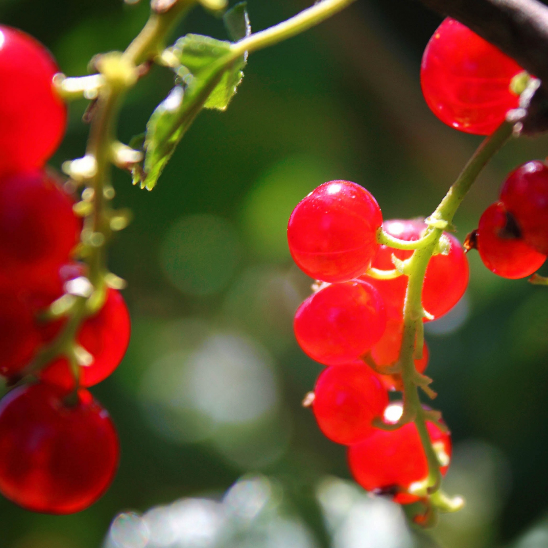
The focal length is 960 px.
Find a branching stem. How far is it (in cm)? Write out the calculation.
Position in the image: (418, 309)
Opposite edges: (432, 501), (503, 125)
Size in pixels = sqrt((503 - 432)^2 + (501 - 125)^2) = 383 px
Actual size: about 3.6 cm
Depth = focal length * actual size / size in pixels = 960 * 3.6 / 383 = 9.0 cm
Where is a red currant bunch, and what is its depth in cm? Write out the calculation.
Position in the image: (366, 330)
Opposite edges: (347, 183), (397, 501)
Size in pixels = sqrt((397 - 347)^2 + (501 - 183)^2) = 322 px
Actual size: about 3.2 cm
Depth = focal length * actual size / size in pixels = 960 * 3.2 / 322 = 9.5 cm
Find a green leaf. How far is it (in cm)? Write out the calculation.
Position in the image: (188, 98)
Opposite edges: (137, 183), (223, 41)
Size in pixels = sqrt((223 - 137)^2 + (183 - 41)^2) = 166 px
Actual size: about 1.5 cm
Depth = focal length * actual size / size in pixels = 960 * 1.5 / 166 = 8.7 cm
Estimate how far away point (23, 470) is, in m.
0.083
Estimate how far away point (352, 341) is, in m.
0.093
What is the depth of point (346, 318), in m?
0.093
